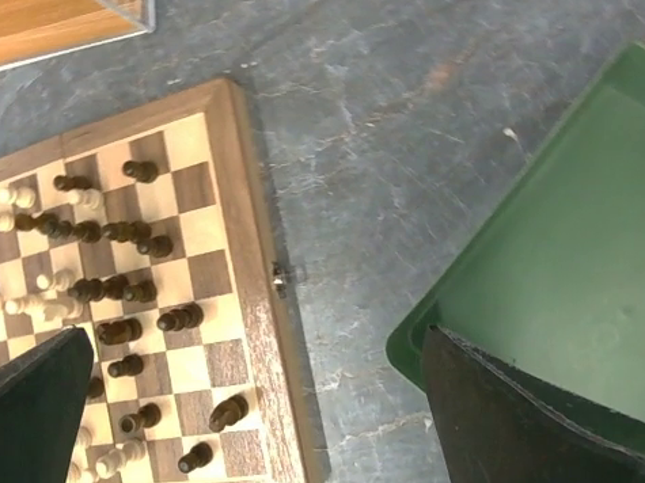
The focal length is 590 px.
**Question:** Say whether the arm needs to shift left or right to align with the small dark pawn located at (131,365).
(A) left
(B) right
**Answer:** A

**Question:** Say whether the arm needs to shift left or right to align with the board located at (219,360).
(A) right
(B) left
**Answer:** B

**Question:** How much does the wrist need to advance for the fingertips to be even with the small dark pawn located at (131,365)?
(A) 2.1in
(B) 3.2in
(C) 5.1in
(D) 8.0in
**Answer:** C

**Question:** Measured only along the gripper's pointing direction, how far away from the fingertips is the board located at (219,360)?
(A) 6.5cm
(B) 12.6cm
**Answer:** B

